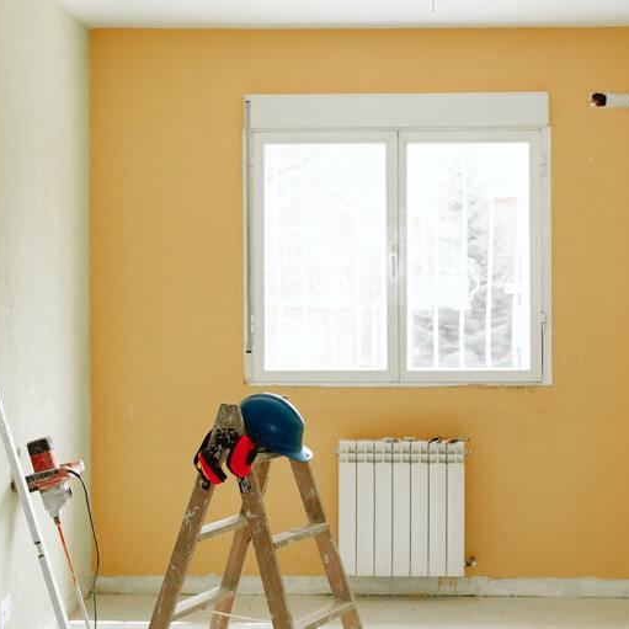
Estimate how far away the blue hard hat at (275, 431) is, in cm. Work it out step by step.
Edges: (243, 426), (305, 426)
Real size: about 18.7 cm
Apparent size = 305 - 243 = 62 px
Focal length: about 1020 px
Depth = focal length * real size / apparent size = 1020 * 18.7 / 62 = 307.6 cm
